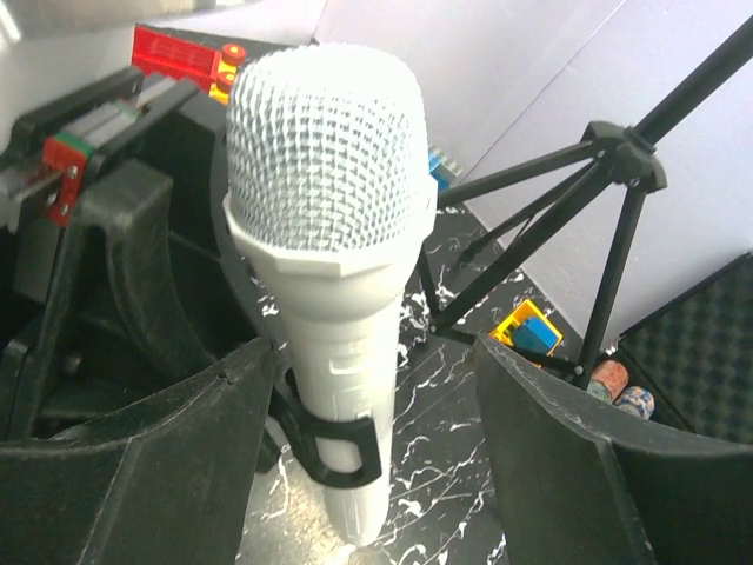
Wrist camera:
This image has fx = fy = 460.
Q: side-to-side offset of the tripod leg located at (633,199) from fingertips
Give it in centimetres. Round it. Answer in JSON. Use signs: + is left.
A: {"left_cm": -18}
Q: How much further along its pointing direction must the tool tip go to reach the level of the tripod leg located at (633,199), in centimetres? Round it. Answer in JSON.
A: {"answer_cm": 18}
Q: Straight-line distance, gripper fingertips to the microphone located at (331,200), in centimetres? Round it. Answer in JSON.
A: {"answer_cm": 7}
